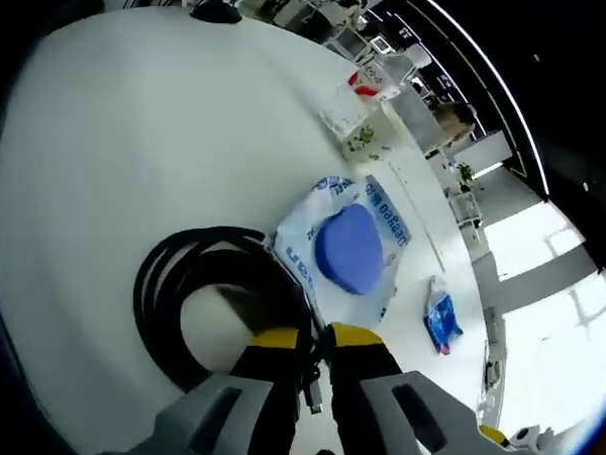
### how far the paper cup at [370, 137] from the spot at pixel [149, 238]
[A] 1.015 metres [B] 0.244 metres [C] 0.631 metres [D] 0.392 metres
B

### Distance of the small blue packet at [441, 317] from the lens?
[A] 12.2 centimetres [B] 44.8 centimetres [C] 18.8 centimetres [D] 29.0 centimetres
D

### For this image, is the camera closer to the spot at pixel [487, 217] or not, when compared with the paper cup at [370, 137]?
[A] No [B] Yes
A

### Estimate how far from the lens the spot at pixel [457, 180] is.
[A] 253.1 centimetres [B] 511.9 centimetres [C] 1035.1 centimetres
A

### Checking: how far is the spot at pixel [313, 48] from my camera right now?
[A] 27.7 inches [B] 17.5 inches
B

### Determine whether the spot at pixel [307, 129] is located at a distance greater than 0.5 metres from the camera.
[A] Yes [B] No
B

